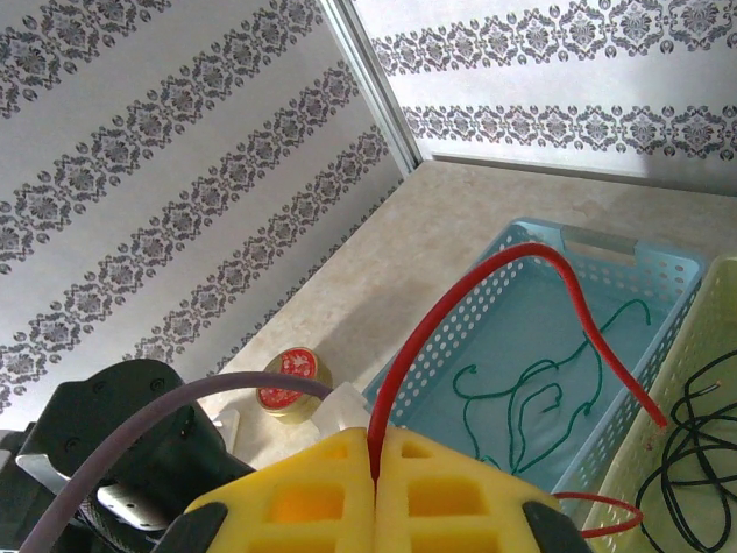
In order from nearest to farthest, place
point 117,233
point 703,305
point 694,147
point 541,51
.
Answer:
1. point 703,305
2. point 694,147
3. point 541,51
4. point 117,233

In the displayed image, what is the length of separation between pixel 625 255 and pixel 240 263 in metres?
0.584

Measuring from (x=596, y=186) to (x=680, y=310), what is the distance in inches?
12.04

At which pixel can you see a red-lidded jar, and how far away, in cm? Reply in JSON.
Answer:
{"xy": [300, 362], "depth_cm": 61.5}

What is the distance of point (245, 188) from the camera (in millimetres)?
760

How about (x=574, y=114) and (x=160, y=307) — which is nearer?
(x=574, y=114)

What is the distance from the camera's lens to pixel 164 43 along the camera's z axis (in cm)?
62.9

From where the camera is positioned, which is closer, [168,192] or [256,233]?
[168,192]

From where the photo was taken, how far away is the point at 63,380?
66.3 centimetres

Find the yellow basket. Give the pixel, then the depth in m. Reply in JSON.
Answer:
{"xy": [723, 299], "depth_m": 0.406}

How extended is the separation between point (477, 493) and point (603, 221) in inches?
23.97

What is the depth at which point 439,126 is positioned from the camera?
83.2 cm

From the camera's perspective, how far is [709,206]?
533mm

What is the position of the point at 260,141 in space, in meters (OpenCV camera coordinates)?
(-0.178, -0.222, 0.754)

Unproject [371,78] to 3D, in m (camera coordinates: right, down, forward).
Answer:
(0.006, -0.356, 0.824)

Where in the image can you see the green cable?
[525, 398]

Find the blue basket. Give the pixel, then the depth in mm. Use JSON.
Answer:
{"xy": [647, 259], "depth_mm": 442}

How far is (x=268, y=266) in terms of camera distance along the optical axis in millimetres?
827

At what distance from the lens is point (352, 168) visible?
88.4 cm

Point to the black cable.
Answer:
(673,451)

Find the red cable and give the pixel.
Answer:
[532, 247]

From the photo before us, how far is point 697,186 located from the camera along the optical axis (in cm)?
57.0

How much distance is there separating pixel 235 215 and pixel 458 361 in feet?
1.451
